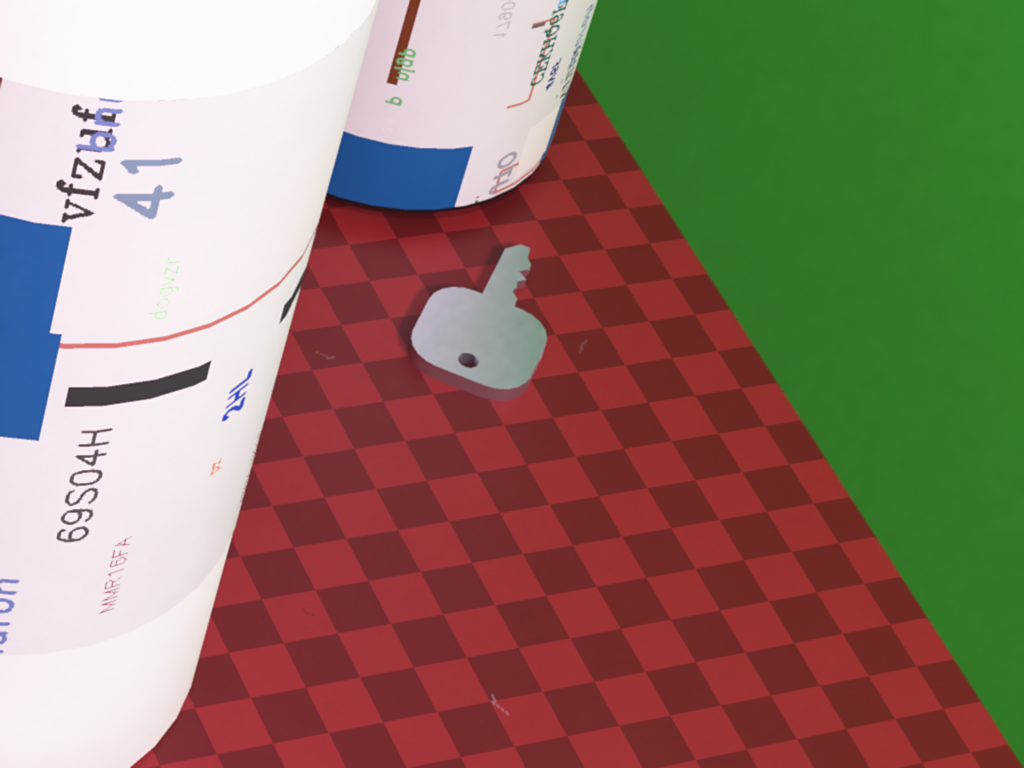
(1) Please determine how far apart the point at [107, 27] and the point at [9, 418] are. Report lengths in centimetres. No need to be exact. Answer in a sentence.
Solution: Measured point to point, the point at [107, 27] and the point at [9, 418] are 8 cm apart.
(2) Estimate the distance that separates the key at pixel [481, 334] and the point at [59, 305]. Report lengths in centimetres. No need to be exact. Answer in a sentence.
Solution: The 3D distance between the key at pixel [481, 334] and the point at [59, 305] comes to 20 cm.
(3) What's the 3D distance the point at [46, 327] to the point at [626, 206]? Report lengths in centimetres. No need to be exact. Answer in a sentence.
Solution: Measured in 3D, the distance from the point at [46, 327] to the point at [626, 206] is 25 cm.
